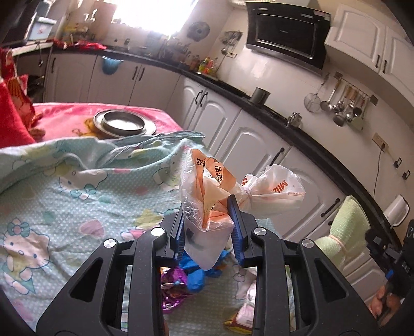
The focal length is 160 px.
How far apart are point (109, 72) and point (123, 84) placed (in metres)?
0.176

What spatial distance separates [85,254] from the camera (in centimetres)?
13.4

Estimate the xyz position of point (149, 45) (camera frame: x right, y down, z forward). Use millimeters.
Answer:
(-660, -1375, 1367)

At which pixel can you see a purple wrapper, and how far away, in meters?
[172,287], 0.150 meters

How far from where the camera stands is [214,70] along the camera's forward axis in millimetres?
1685

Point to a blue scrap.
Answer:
(197,274)

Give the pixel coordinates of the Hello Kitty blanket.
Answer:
(65,202)

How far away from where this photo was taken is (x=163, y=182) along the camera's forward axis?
324 millimetres

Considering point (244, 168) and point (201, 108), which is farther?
point (201, 108)

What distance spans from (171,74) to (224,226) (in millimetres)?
1578

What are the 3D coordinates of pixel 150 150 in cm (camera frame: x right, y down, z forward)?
(-13.0, -3.2, 35.1)

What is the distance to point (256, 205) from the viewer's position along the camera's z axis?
15.1 cm

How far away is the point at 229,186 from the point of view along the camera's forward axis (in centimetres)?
12.2

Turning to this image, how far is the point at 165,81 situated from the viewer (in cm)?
134.3

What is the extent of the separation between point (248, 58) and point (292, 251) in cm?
191.0

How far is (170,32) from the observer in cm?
139.2

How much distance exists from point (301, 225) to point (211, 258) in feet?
2.704

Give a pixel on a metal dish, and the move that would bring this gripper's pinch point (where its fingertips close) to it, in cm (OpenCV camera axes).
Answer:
[124,124], offset (-25.0, -15.8, 29.9)

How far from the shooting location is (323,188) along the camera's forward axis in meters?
0.616

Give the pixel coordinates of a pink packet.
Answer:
(244, 314)

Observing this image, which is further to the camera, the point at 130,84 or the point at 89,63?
the point at 130,84

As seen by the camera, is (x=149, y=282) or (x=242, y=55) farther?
(x=242, y=55)
